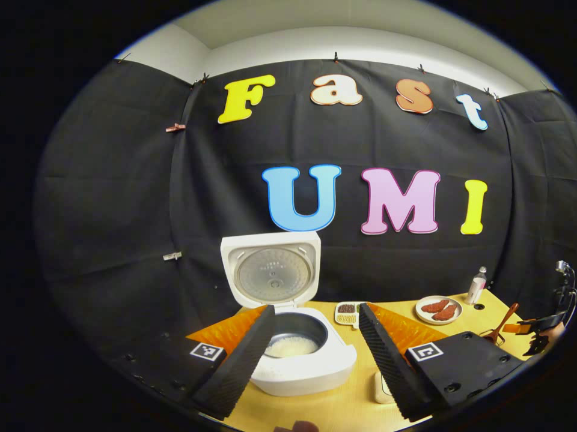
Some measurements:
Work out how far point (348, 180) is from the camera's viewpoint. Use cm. 74.1 cm from the camera.
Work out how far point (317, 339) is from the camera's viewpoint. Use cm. 43.2 cm from the camera.
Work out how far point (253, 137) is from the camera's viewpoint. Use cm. 80.5 cm from the camera.
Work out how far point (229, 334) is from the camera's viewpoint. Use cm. 9.4 cm from the camera.
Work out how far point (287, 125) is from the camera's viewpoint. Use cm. 77.0 cm from the camera.
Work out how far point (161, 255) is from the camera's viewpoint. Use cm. 78.5 cm from the camera.
